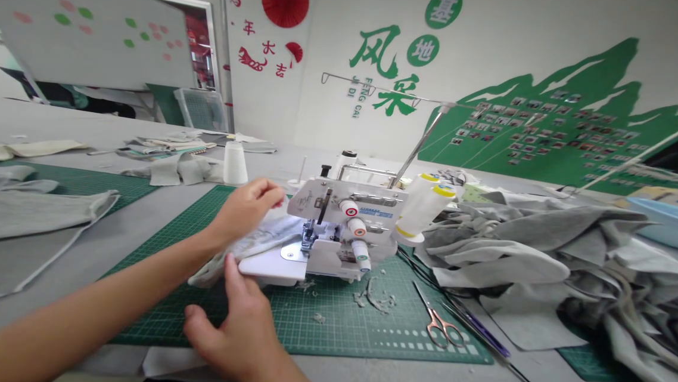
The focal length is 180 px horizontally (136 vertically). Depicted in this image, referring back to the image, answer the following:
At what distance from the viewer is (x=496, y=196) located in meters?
0.58

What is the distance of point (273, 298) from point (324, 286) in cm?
9.0

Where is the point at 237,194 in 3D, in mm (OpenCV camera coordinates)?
(-126, 5, 216)

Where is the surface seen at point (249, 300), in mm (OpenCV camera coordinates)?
(-104, 167, 199)

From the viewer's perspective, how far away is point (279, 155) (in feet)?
11.45

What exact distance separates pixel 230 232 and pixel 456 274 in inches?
17.72

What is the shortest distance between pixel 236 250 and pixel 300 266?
95 millimetres

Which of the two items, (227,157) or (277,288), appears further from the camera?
(227,157)

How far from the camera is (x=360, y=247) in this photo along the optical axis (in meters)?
0.27

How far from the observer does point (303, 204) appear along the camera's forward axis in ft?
0.85

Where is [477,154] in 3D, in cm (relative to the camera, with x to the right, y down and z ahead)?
(248.4, -86.1, 364.5)

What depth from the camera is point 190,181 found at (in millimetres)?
546

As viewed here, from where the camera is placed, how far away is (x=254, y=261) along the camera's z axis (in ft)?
0.78

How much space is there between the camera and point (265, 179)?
0.829 ft

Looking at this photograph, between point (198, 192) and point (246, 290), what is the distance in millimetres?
456

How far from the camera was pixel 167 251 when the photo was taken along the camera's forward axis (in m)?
0.18

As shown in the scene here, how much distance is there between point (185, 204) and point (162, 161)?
0.808ft

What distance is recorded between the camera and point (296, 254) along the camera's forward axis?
10.41 inches

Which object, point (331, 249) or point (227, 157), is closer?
point (331, 249)

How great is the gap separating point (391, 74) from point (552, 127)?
2.81m
